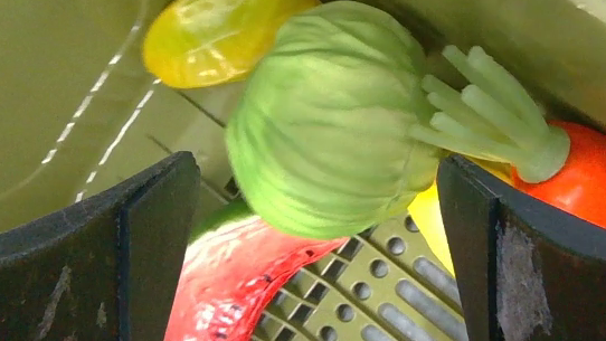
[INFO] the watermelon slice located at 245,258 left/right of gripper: left
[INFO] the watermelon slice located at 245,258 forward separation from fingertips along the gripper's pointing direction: 1.4 cm
